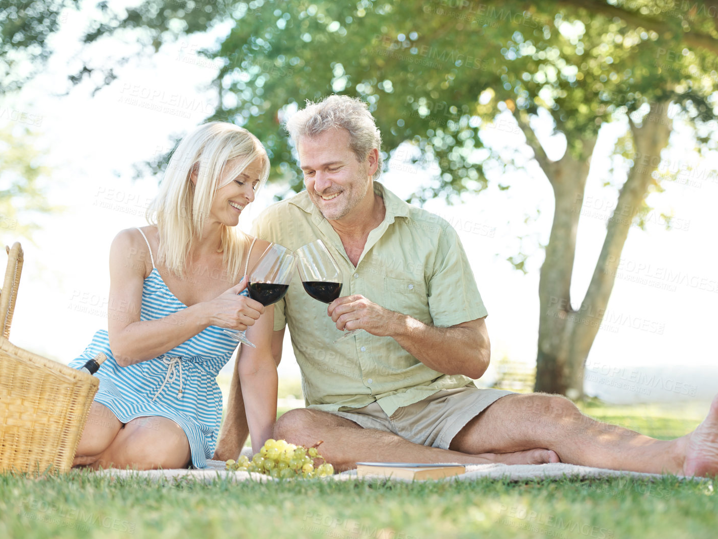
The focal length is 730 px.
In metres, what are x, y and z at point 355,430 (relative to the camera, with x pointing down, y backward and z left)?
(0.77, -3.51, 0.02)

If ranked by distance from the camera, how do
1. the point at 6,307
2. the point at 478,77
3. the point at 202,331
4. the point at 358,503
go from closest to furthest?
the point at 358,503 < the point at 6,307 < the point at 202,331 < the point at 478,77

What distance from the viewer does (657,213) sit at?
43.9 ft

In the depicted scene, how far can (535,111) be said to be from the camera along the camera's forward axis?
10.2 metres

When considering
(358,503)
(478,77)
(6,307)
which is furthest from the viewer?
(478,77)

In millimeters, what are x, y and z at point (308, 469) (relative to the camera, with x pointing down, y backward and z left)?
(794, -2917, 202)

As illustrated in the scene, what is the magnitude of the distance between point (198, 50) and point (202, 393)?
7397 mm

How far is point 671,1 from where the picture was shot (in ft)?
34.5

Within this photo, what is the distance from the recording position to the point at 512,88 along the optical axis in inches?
406

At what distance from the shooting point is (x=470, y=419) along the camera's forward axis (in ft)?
11.5

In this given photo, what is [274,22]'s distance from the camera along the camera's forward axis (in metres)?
9.28

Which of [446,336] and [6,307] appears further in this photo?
[446,336]

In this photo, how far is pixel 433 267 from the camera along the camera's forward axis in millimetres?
3865

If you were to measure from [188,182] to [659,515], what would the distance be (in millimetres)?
2573

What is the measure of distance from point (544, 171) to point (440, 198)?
2.76 m

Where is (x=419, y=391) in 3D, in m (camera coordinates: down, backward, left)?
(0.61, -3.69, -0.30)

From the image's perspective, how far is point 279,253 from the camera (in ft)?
9.88

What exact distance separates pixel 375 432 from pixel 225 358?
87cm

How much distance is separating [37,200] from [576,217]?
1681cm

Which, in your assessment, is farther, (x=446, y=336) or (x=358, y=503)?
(x=446, y=336)

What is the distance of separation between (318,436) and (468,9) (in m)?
7.38

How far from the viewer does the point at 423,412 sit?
3.67 meters

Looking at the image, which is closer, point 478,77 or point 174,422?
point 174,422
